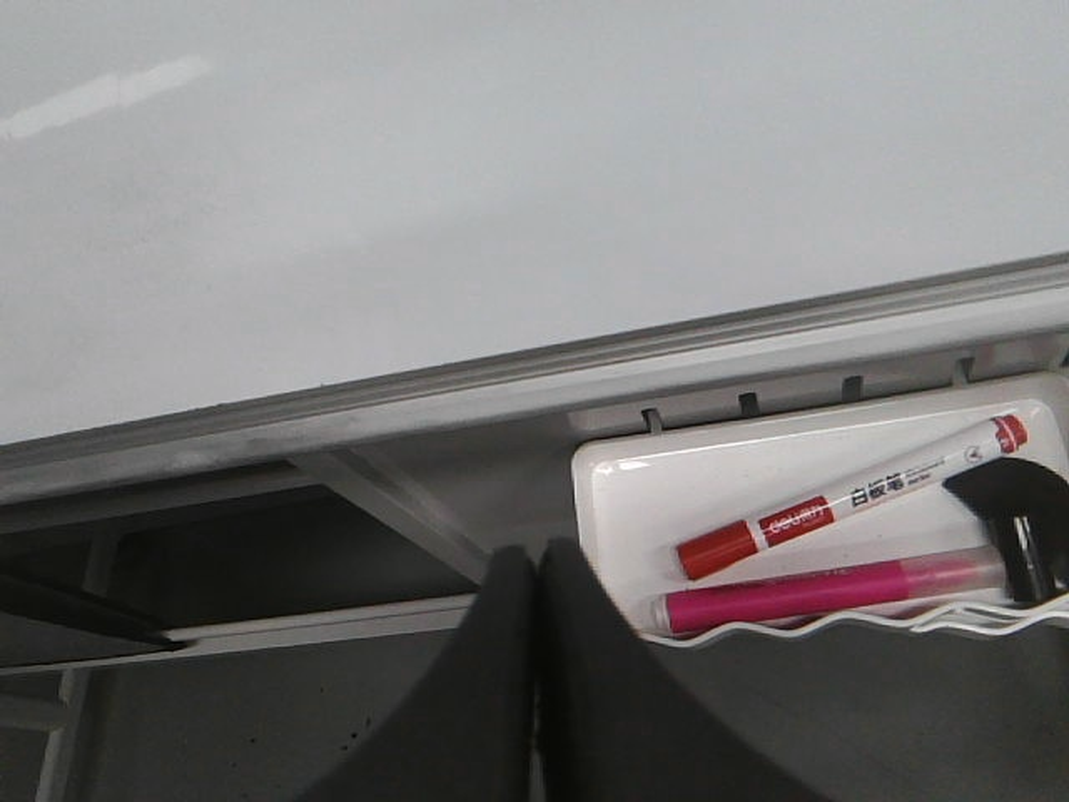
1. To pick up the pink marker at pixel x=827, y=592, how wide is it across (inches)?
Close to 0.6 inches.
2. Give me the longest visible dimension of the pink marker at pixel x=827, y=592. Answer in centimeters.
I make the pink marker at pixel x=827, y=592 about 12.9 centimeters.
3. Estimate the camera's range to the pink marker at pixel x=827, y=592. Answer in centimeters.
Close to 32.1 centimeters.
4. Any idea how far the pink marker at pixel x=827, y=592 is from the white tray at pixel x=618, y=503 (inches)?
3.6 inches or so.
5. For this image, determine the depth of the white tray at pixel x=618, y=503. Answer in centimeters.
Roughly 35.8 centimeters.
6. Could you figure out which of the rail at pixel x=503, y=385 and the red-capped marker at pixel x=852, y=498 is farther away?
The red-capped marker sits farther back.
